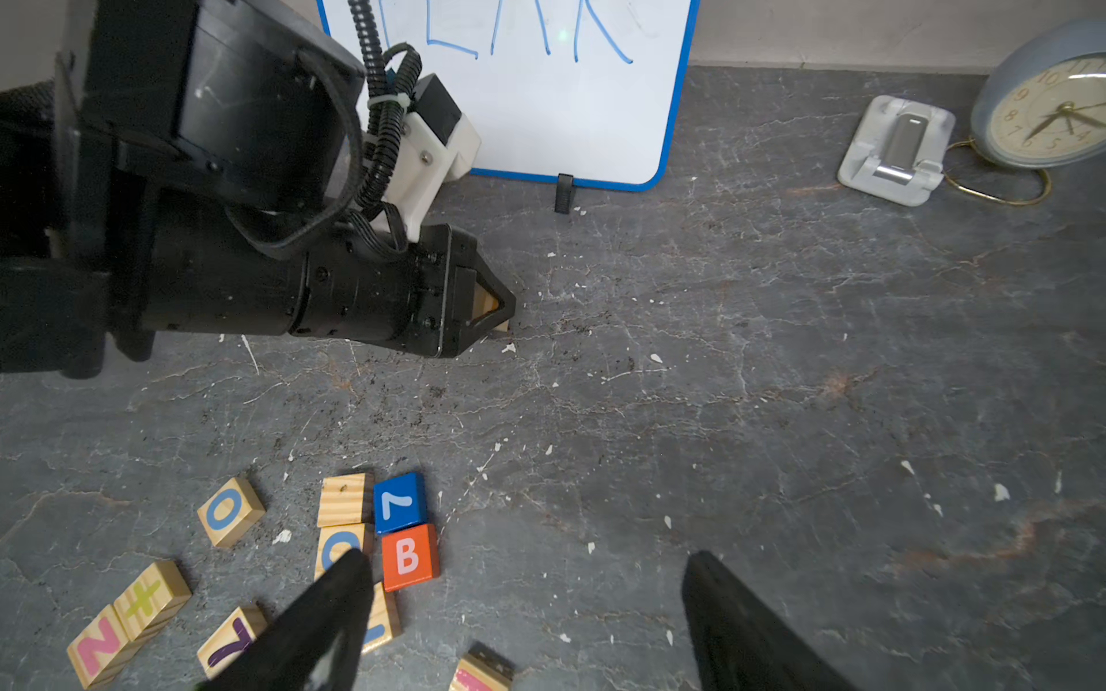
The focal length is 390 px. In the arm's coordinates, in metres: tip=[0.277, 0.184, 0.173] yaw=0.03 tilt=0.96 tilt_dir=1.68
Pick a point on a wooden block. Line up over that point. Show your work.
Wooden block: at (243, 625)
Spot straight below the gripper: (562, 568)
Error right in the picture ≈ -0.190 m
Error up in the picture ≈ -0.029 m
Picture right, in the arm's axes = (cos(yaw), sin(yaw)) = (cos(0.03), sin(0.03)) = (1.000, 0.030)
Picture up, in the arm's axes = (-sin(yaw), cos(yaw)) = (-0.030, 1.000)
Move = error right · picture right + error up · picture up = -0.190 · (1.000, 0.030) + (-0.029) · (-0.030, 1.000) = (-0.189, -0.035) m
Target = tip + move = (0.277, 0.184) + (-0.189, -0.035) = (0.088, 0.149) m
Distance to move = √((-0.189)² + (-0.035)²) = 0.192 m
Lined up to begin with (within 0.02 m)? 0.192 ≥ 0.02, so no
